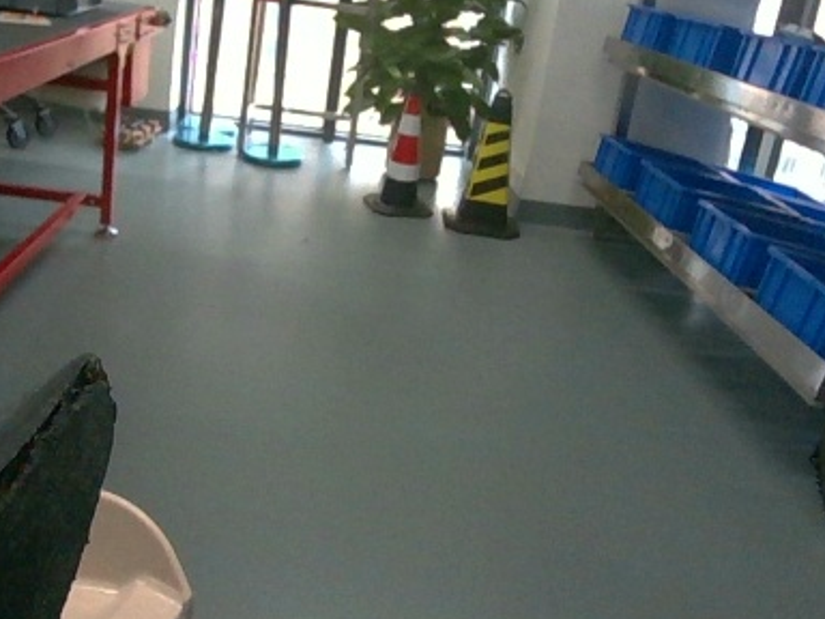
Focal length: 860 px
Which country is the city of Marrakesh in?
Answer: Marrakesh is in Morocco.
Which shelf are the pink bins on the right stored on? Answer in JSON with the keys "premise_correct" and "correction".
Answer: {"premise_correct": false, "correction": "The bins on the right are blue, not pink, and they sit on both of the visible shelves."}
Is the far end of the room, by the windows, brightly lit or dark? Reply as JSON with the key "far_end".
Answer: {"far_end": "brightly lit"}
How far is the tray at (x=112, y=594) laterally from where the fingertips are?
Answer: 0.108 metres left
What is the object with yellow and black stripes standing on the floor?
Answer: It is a traffic cone.
